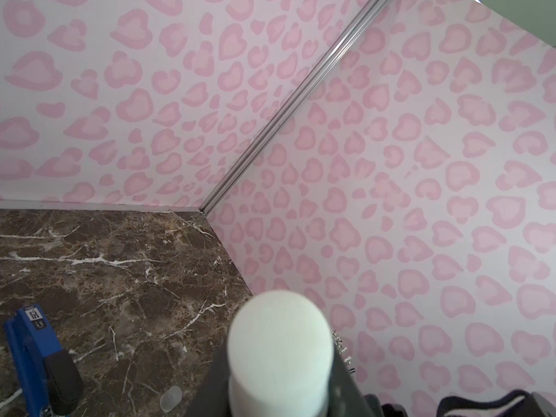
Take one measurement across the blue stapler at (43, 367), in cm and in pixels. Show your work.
Real size ≈ 7.1 cm
Opposite edges: (17, 375), (72, 360)
Size in the image = sqrt((72 - 17)^2 + (375 - 360)^2) = 57 px
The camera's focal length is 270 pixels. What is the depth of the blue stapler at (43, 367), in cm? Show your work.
Depth = focal length * real size / size in the image = 270 * 7.1 / 57 = 33.6 cm
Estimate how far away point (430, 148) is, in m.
0.69
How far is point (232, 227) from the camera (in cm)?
93.0
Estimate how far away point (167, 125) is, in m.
0.62
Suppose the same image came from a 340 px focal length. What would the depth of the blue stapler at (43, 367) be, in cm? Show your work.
Depth = focal length * real size / size in the image = 340 * 7.1 / 57 = 42.4 cm
